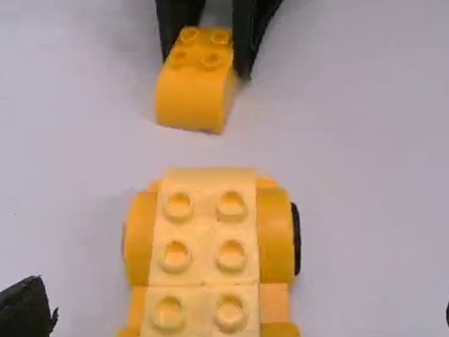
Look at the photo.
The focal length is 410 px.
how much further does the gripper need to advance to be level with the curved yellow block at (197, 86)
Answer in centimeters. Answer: 11.2 cm
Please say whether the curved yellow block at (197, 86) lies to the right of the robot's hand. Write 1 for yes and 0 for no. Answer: 0
